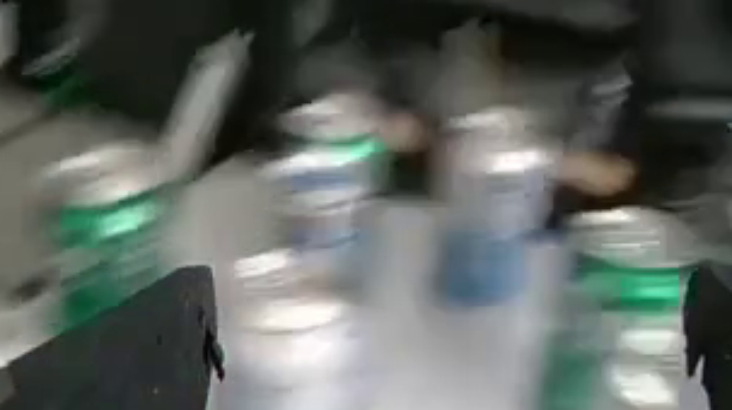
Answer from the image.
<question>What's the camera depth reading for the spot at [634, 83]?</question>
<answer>It's roughly 585 millimeters from the lens.</answer>
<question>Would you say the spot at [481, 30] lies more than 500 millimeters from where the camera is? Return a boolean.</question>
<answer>True</answer>
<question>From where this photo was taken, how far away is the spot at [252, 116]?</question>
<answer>It's about 702 millimeters away.</answer>
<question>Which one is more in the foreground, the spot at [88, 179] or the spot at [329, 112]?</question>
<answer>That's the spot at [88, 179].</answer>
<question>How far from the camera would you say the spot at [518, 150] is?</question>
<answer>Roughly 495 millimeters from the viewpoint.</answer>
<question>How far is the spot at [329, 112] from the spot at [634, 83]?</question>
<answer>Best guess: 240 millimeters.</answer>
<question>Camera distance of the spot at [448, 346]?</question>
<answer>Maybe 504 millimeters.</answer>
